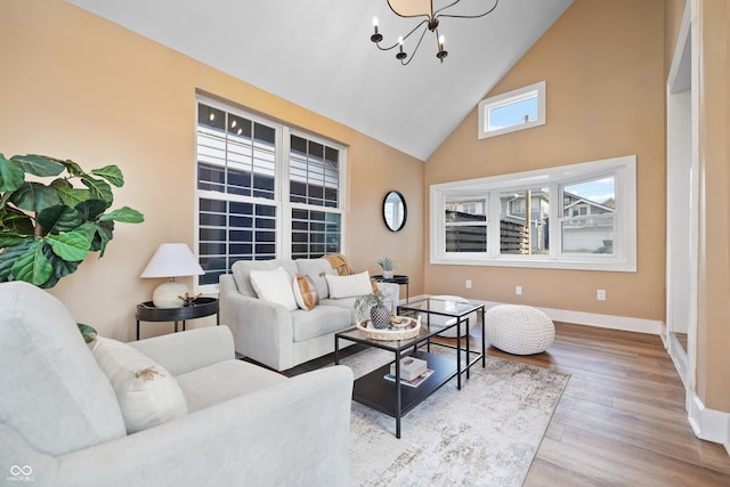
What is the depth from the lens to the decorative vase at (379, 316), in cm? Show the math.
Opposite edges: (379, 303), (379, 329)
Real size across the view ≈ 17.1 cm
Apparent size = 329 − 303 = 26 px
Focal length ≈ 320 px
Distance from the camera = focal length × real size / apparent size = 320 × 17.1 / 26 = 210.5 cm
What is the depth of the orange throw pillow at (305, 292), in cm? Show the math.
Opposite edges: (297, 273), (311, 309)
Real size across the view ≈ 33.5 cm
Apparent size = √((311 − 297)² + (309 − 273)²) = 39 px
Distance from the camera = focal length × real size / apparent size = 320 × 33.5 / 39 = 274.9 cm
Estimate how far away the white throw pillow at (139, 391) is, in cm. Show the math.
Opposite edges: (99, 336), (141, 431)
Real size across the view ≈ 28.2 cm
Apparent size = √((141 − 99)² + (431 − 336)²) = 104 px
Distance from the camera = focal length × real size / apparent size = 320 × 28.2 / 104 = 86.8 cm
